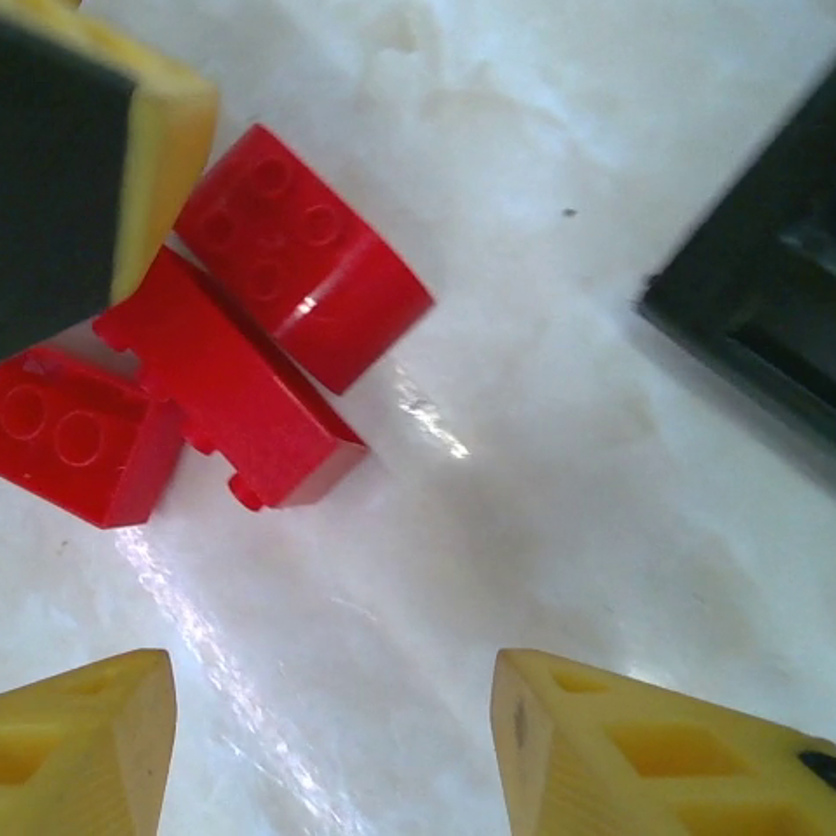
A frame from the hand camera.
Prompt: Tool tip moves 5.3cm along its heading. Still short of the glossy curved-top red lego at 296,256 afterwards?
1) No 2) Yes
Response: 2

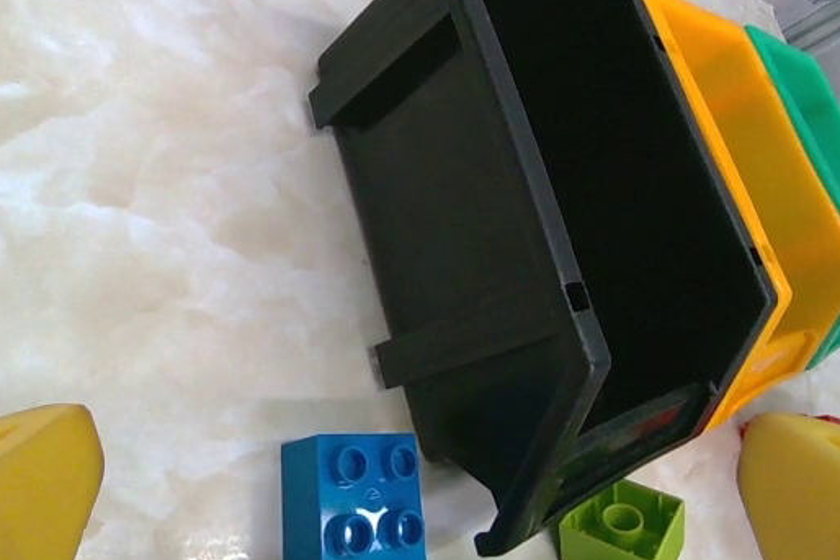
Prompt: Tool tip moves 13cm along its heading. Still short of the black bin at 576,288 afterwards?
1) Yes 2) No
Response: 2

